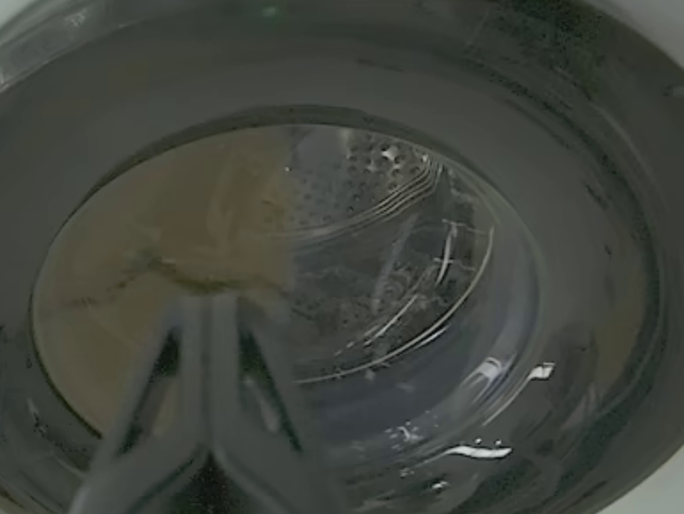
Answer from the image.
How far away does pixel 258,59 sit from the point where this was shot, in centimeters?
About 37.7cm.
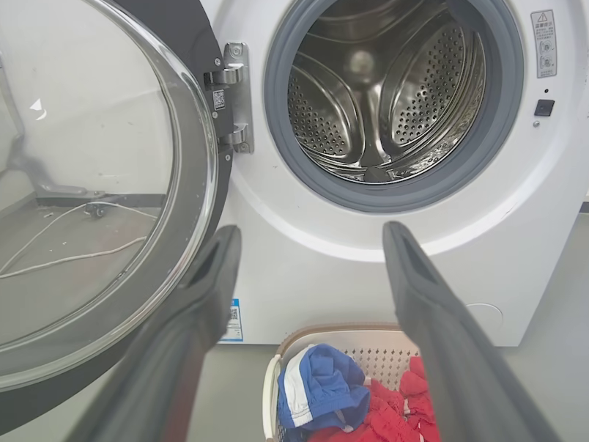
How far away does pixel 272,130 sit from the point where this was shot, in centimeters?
About 49.9cm.
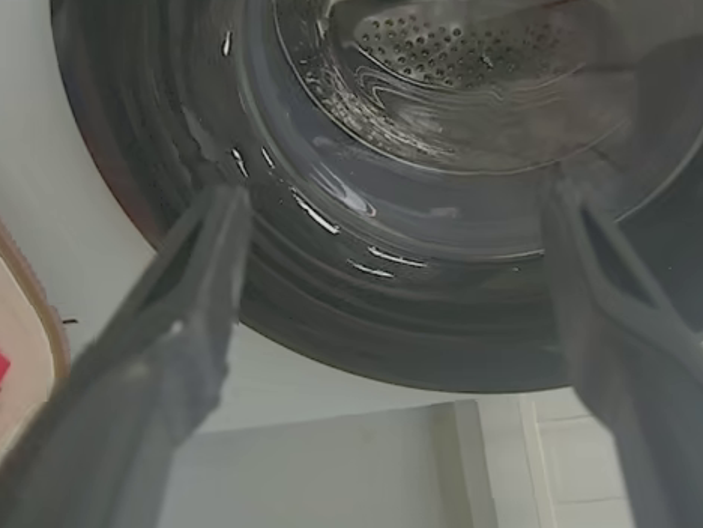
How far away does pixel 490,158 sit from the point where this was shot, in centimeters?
About 53.6cm.
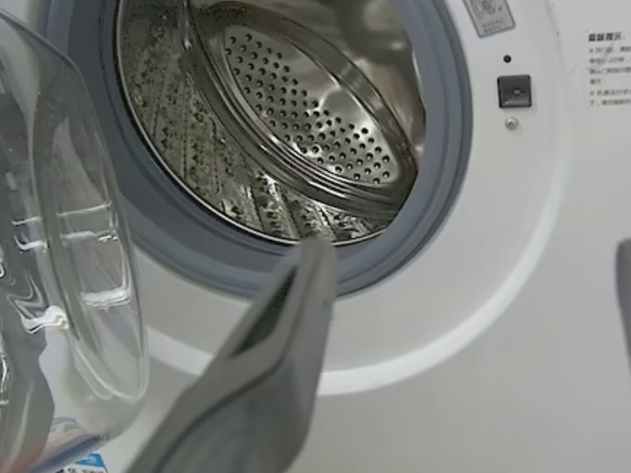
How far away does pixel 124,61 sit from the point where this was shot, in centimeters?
About 65.9cm.
